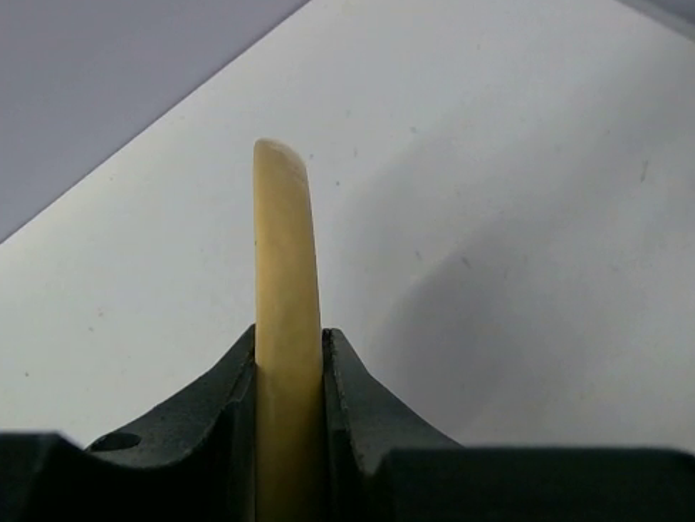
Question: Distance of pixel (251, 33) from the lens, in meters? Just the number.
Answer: 0.567

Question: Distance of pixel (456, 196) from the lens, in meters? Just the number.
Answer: 0.445

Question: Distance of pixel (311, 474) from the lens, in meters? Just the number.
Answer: 0.101

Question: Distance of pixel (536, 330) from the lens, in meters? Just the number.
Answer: 0.393

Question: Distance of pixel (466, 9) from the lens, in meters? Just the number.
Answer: 0.527

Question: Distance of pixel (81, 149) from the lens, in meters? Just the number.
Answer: 0.528

